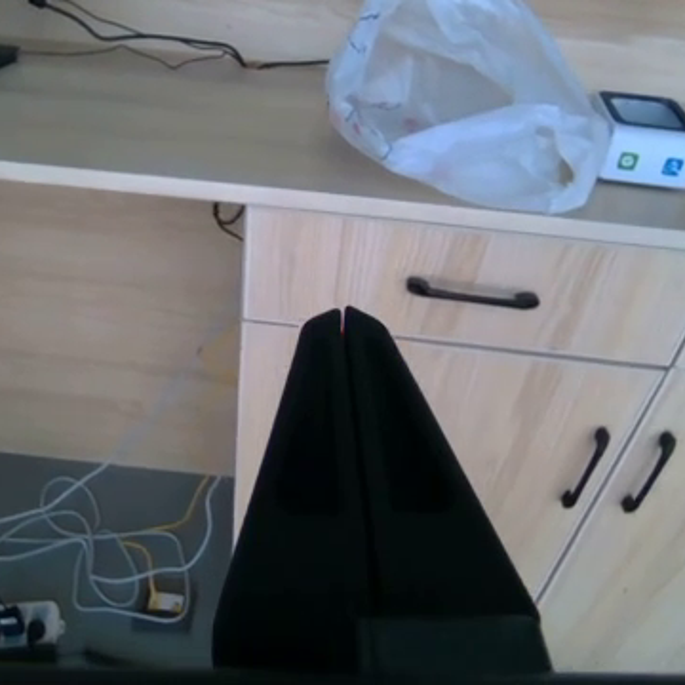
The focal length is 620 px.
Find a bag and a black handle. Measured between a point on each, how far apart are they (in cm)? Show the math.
Bag: at (457, 96), depth: about 76.1 cm
Black handle: at (630, 505), depth: about 78.7 cm
Difference across the image: about 56.0 cm
Depth difference = 78.7 - 76.1 = 2.6 cm
Total distance = sqrt(difference across the image^2 + depth difference^2) = sqrt(56.0^2 + 2.6^2) = 56.1 cm
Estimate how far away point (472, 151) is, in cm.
55.1
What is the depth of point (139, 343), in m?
1.35
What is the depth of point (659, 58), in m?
0.93
